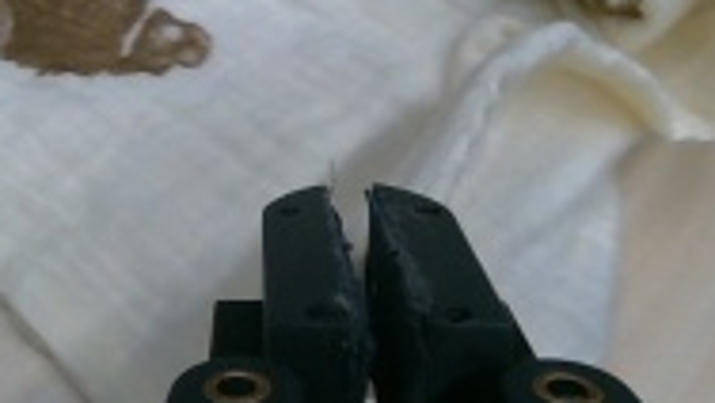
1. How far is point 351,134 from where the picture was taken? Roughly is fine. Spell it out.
twenty centimetres
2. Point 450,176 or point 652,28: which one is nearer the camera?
point 450,176
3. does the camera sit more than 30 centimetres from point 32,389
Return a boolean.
false
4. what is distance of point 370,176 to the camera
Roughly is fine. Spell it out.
nineteen centimetres
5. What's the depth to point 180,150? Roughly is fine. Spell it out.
nineteen centimetres
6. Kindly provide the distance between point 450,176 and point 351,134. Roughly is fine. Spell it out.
three centimetres
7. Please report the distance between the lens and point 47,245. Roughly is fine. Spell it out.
seventeen centimetres
